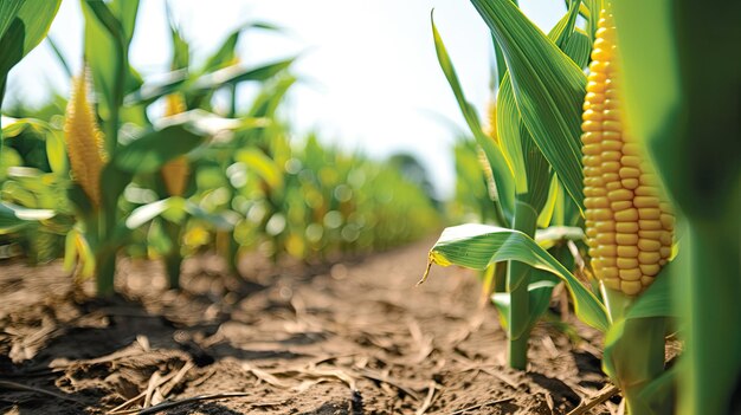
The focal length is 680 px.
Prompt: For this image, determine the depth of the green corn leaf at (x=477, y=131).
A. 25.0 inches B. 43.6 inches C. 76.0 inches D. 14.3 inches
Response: A.

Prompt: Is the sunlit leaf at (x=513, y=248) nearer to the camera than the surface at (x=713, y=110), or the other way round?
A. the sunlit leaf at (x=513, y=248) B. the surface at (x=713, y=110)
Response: B.

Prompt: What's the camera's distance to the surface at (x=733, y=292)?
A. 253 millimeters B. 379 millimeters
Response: B.

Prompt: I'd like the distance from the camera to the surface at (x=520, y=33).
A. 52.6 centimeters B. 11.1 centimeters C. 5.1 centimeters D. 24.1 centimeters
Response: A.

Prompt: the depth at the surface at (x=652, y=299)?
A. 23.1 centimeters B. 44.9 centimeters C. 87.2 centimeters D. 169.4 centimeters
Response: B.

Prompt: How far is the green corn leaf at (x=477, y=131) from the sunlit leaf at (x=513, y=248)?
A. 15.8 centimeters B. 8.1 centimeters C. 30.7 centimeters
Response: A.

